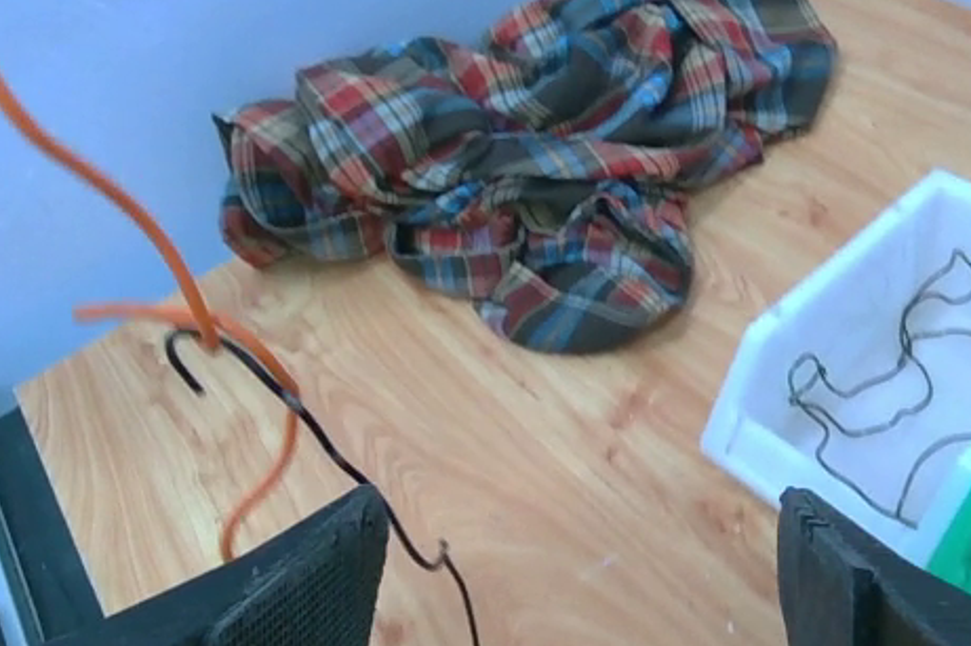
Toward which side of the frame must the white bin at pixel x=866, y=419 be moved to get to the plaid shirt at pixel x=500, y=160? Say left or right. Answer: left
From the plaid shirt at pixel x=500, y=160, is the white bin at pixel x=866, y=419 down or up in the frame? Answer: down
